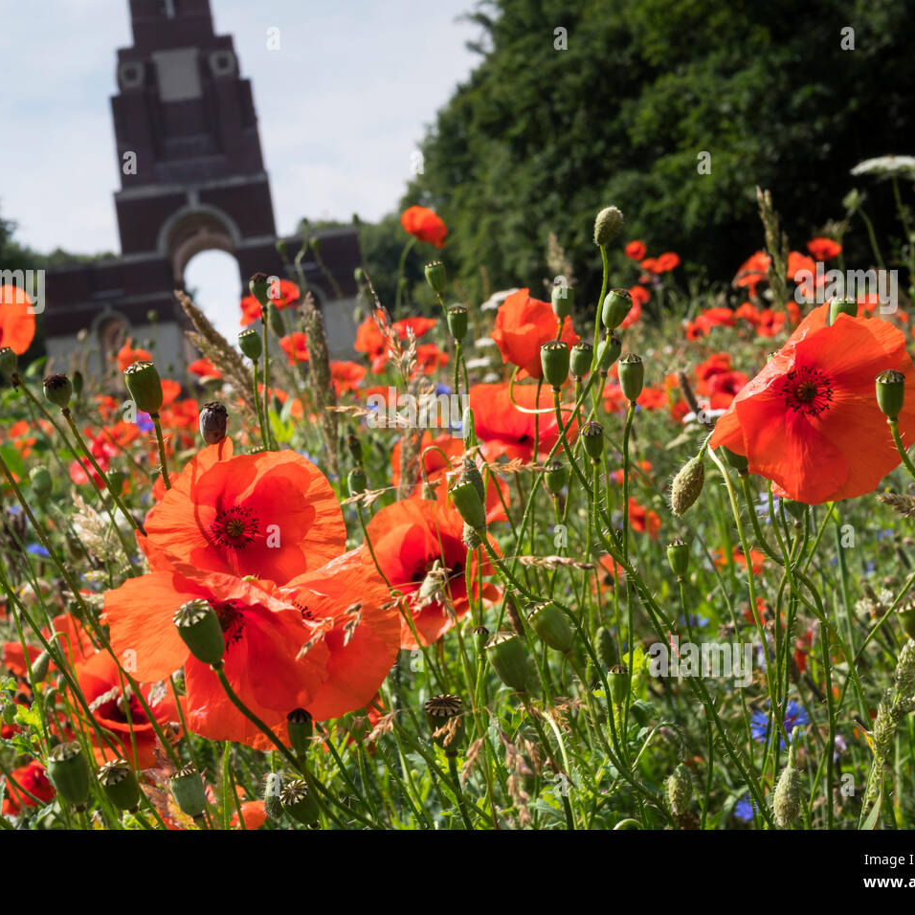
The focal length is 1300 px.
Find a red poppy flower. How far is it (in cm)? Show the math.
Location: (823, 410)
Edge pixels: (761, 475), (900, 332)
Apparent span = √((900 - 761)² + (475 - 332)²) = 199 px
Actual span ≈ 6.5 cm
Depth = focal length · actual span / apparent span = 1300 · 6.5 / 199 = 42.5 cm
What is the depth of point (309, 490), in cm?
44.6
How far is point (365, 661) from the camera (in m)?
0.420
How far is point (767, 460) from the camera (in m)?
0.419
